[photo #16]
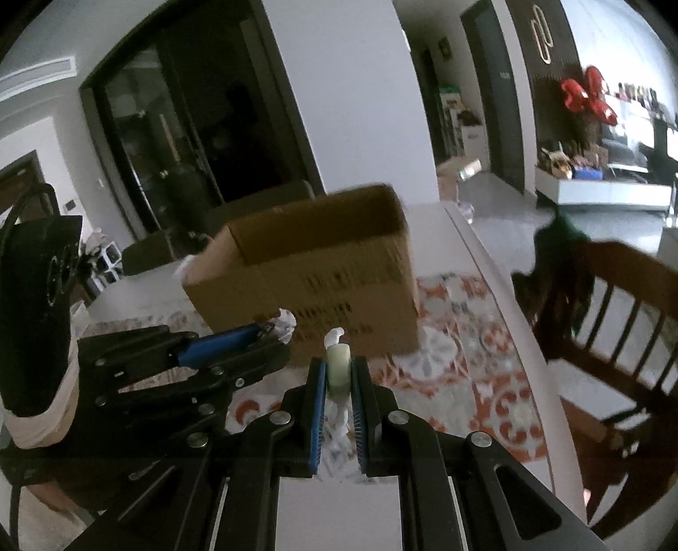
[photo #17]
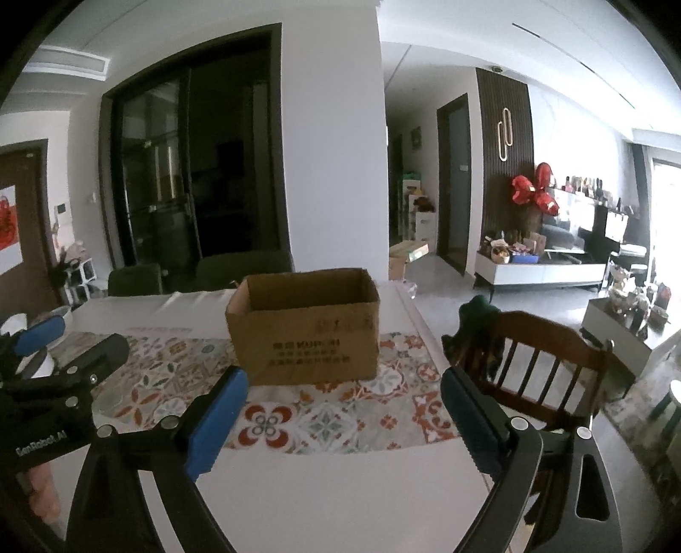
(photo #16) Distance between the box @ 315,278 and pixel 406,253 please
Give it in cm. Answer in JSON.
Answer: {"answer_cm": 8.0}
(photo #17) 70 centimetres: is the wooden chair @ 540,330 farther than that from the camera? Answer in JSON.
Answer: {"answer": false}
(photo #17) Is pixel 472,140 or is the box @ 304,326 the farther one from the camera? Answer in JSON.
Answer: {"answer": "pixel 472,140"}
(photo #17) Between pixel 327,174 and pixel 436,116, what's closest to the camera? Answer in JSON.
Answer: {"answer": "pixel 327,174"}
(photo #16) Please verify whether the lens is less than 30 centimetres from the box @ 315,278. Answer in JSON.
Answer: {"answer": true}
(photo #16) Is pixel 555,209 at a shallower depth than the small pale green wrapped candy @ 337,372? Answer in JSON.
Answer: {"answer": false}
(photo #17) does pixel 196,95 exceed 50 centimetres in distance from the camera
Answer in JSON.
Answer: {"answer": true}
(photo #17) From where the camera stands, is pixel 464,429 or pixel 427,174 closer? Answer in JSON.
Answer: {"answer": "pixel 464,429"}
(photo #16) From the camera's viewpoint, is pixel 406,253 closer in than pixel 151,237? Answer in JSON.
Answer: {"answer": true}
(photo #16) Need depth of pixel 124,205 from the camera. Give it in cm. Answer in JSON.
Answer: {"answer_cm": 156.6}
